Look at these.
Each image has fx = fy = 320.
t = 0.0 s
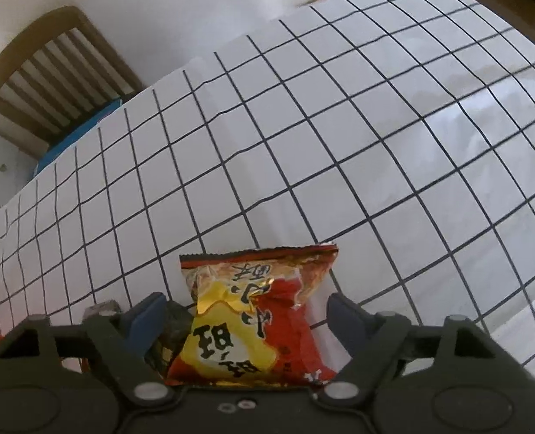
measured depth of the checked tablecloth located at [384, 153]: 21.3 centimeters
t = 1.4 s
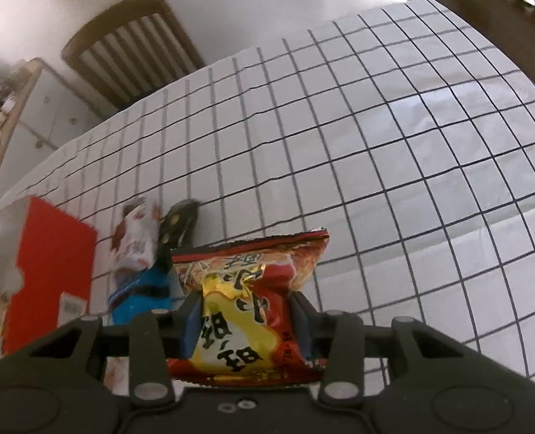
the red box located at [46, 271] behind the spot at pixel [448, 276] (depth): 6.2 centimeters
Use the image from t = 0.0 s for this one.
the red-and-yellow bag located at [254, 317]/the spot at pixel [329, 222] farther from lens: the spot at pixel [329, 222]
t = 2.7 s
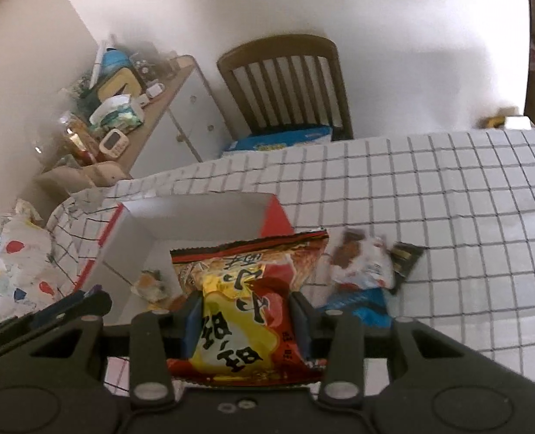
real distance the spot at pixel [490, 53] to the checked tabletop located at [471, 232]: 93.2 centimeters
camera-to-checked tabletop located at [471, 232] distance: 36.5 centimeters
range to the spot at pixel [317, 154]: 55.0 centimeters
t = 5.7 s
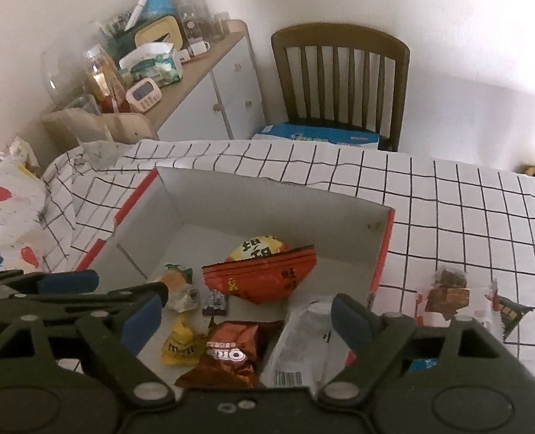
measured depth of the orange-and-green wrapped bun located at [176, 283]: 33.9 centimeters
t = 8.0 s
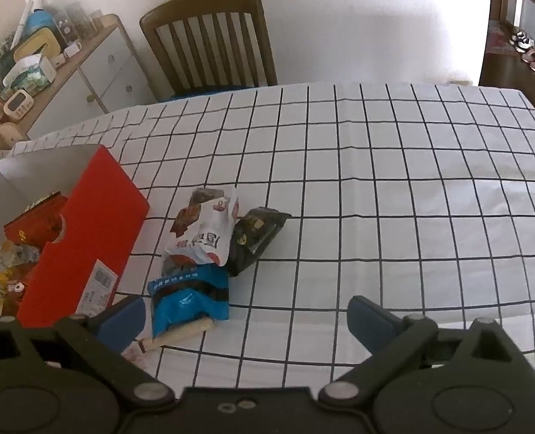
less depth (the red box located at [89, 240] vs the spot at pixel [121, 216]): the red box located at [89, 240]
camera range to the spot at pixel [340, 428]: 4.7 centimeters
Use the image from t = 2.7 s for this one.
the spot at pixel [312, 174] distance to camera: 52.5 centimeters
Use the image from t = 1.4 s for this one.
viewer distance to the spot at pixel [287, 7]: 91.3 centimeters
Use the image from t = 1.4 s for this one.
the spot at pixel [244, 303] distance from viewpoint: 12.4 centimeters
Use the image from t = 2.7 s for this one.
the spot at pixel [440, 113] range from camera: 108.5 centimeters
